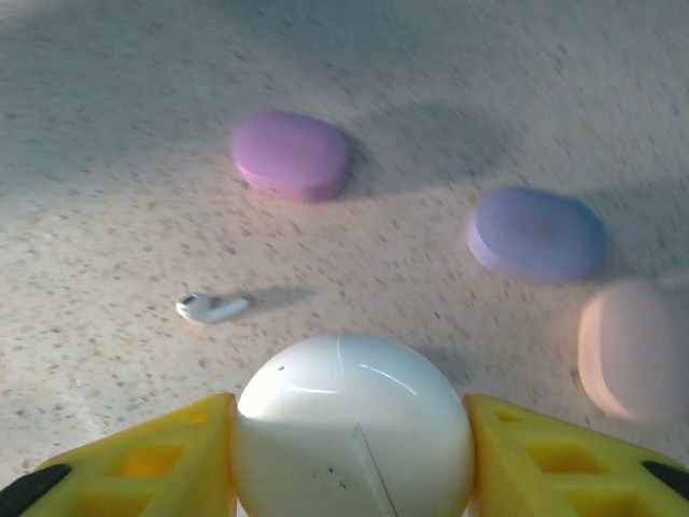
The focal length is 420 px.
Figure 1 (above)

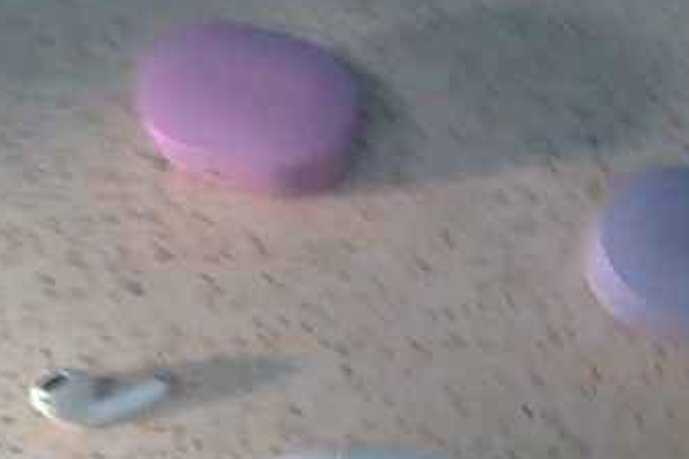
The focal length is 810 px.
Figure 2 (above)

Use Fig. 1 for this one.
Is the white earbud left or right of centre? left
